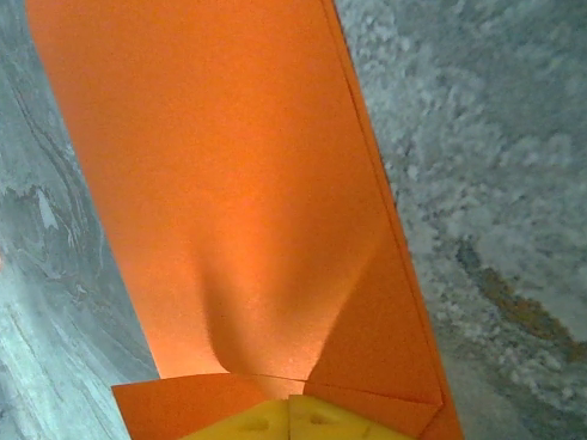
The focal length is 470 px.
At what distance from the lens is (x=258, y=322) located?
0.09 metres

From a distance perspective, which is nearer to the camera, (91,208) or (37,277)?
(91,208)

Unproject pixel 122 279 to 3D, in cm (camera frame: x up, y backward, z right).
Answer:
(-1.9, -14.9, -5.5)

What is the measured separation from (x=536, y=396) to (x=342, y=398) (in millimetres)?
35

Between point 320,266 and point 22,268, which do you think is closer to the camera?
point 320,266

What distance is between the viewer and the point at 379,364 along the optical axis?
0.236ft

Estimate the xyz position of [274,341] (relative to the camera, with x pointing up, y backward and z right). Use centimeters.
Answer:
(-2.4, -9.2, -0.4)

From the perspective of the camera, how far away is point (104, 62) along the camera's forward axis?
0.12 metres

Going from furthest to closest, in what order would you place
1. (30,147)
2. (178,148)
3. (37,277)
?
(37,277)
(30,147)
(178,148)

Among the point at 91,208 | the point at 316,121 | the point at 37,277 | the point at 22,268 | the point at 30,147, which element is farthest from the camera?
the point at 22,268

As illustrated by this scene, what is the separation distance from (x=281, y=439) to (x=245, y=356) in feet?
0.10

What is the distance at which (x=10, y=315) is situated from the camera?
367mm

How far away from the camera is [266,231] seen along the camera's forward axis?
84mm

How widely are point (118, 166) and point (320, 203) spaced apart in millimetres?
74

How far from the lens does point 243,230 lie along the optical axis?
0.09 meters

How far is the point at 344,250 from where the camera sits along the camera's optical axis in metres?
0.07

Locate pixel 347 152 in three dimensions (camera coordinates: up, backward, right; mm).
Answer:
(9, -66, 8)

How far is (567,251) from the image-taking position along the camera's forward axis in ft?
0.16

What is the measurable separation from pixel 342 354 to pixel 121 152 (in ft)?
0.26

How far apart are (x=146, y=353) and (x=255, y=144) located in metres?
0.10

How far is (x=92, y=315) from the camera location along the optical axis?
18.7cm

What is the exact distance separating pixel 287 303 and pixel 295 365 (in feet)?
0.04

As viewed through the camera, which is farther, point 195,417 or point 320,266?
point 195,417
